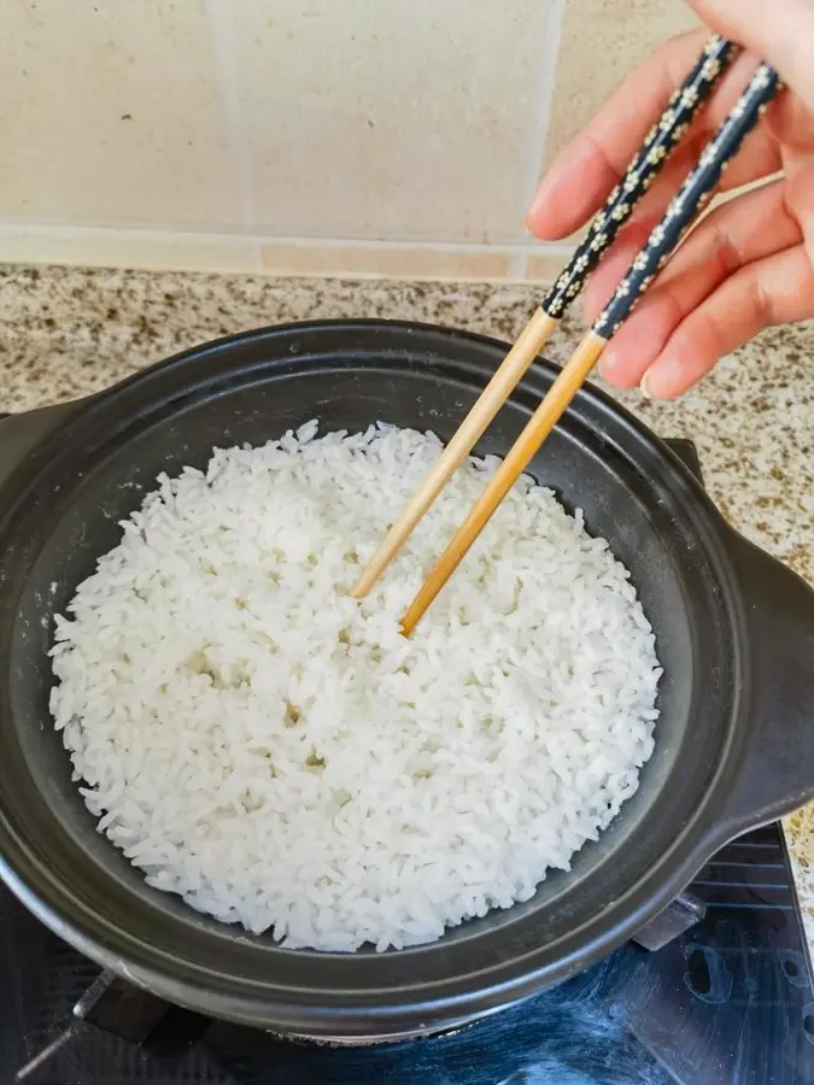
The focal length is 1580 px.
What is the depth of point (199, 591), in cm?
53.9
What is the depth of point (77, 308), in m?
0.651
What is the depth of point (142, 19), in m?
0.555
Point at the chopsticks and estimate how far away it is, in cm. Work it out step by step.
Position in the image: (604, 324)
Edge pixels: (407, 633), (773, 69)
Span in the image = √((773 − 407)² + (633 − 69)²) = 672 px
True span ≈ 19.0 cm
Depth = focal length × true span ÷ span in the image = 1580 × 19.0 ÷ 672 = 44.7 cm
